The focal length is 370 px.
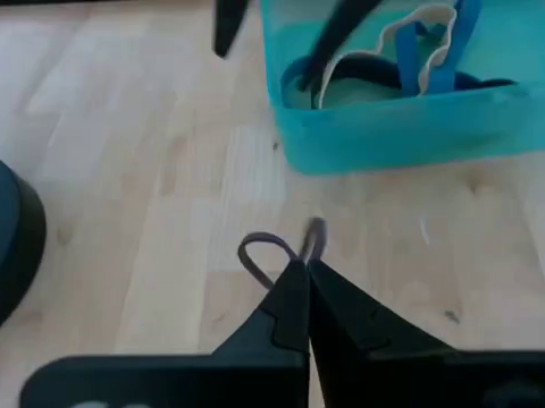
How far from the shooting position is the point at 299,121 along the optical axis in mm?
198

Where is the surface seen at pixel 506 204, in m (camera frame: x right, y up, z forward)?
(0.142, 0.000, 0.223)

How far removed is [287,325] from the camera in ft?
0.217

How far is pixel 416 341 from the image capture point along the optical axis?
60 millimetres

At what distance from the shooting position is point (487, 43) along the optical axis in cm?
29.7

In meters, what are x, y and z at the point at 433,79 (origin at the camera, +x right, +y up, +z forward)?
(0.103, 0.080, 0.237)

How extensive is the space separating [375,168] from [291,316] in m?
0.188

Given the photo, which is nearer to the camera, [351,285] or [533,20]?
[351,285]

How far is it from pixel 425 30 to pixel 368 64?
6.9cm

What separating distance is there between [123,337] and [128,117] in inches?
6.63

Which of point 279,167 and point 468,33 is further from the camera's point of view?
point 468,33

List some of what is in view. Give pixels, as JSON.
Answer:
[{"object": "grey band", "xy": [277, 249]}]

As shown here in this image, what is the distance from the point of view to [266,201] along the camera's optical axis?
0.779 feet

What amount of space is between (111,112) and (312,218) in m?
0.183

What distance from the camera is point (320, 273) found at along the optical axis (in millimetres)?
95

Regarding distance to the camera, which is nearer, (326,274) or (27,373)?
(326,274)

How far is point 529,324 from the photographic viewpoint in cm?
18.7

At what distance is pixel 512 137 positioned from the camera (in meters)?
0.228
